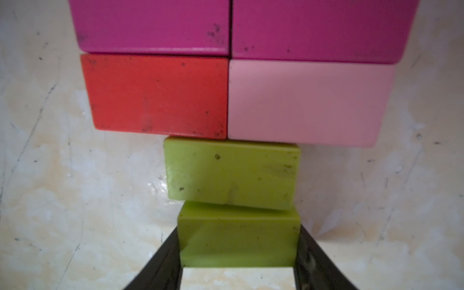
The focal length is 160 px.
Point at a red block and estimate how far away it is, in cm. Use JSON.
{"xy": [155, 95], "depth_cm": 6.7}
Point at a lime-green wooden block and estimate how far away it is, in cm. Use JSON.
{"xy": [243, 173], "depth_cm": 7.3}
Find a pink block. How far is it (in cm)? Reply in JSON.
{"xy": [295, 102], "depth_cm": 6.3}
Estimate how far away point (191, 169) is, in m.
0.075
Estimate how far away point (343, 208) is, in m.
0.090
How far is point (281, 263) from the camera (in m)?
0.085
